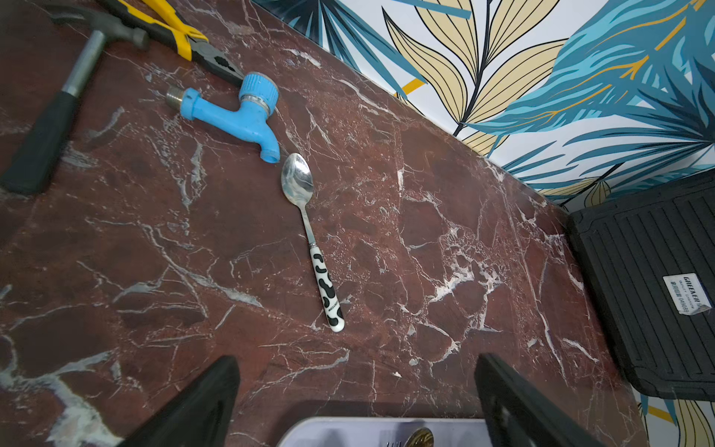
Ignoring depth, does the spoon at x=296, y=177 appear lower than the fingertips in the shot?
No.
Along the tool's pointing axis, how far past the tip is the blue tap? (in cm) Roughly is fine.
21 centimeters along the approach axis.
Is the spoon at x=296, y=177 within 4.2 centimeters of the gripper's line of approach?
No
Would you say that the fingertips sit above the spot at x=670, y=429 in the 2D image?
Yes.
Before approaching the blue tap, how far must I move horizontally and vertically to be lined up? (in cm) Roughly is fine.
I'd say 12 centimeters left and 6 centimeters up.
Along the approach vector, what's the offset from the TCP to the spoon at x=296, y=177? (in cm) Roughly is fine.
20 centimeters or so.
